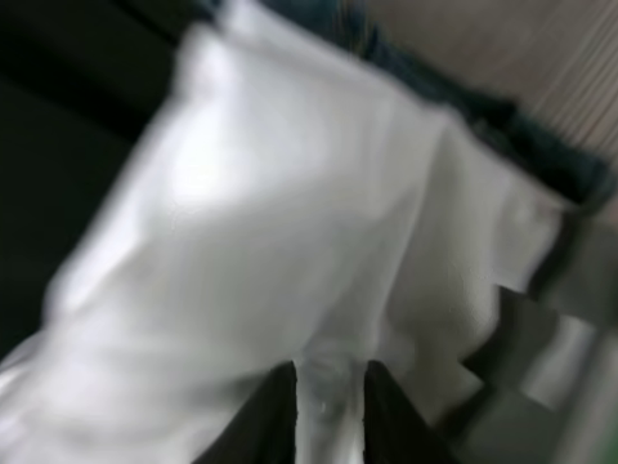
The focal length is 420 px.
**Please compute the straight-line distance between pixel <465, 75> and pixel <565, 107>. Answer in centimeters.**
They're about 5.1 cm apart.

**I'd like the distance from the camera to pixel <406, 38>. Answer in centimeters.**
17.9 cm, roughly.

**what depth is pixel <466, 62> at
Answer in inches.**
Maybe 7.1 in.

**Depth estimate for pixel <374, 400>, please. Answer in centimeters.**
Roughly 7.6 cm from the viewpoint.

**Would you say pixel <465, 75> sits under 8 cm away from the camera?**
No.

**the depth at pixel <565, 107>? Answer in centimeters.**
About 18.6 cm from the camera.

